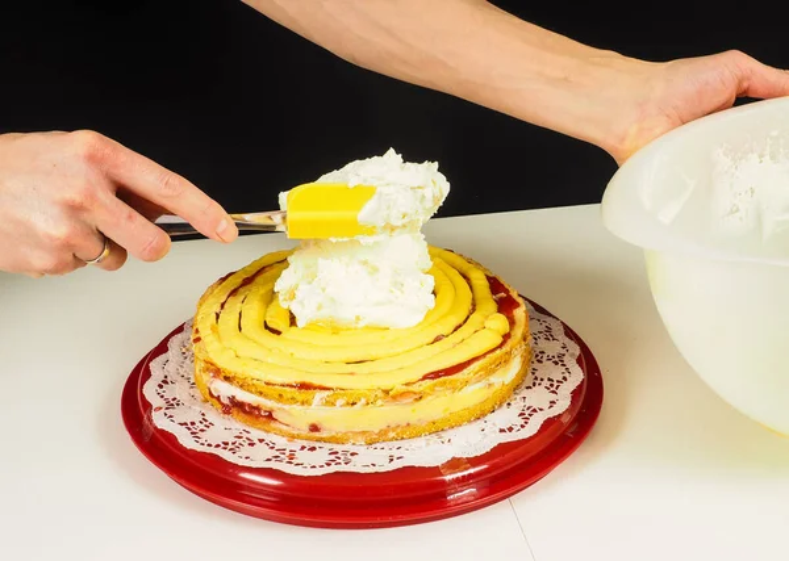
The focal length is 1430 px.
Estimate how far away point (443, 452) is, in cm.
100.1
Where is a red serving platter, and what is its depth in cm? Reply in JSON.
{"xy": [366, 486], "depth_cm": 96.6}
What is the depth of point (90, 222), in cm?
106.1
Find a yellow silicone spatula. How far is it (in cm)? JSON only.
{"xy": [301, 214], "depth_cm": 106.2}
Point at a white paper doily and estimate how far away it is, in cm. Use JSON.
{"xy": [380, 456], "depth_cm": 100.4}
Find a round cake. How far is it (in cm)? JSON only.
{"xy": [360, 356], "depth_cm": 104.9}
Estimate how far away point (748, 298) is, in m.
0.910
